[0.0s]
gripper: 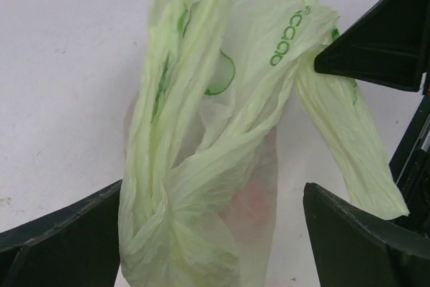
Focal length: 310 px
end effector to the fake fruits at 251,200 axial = 0.112 metres.
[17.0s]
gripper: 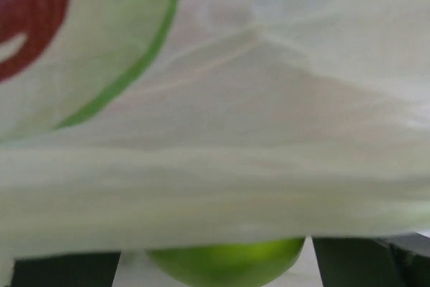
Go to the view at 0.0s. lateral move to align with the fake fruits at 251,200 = Right 0.032 metres.
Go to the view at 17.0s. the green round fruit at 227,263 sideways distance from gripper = Right 0.005 metres.
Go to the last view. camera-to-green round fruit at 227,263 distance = 0.101 metres.
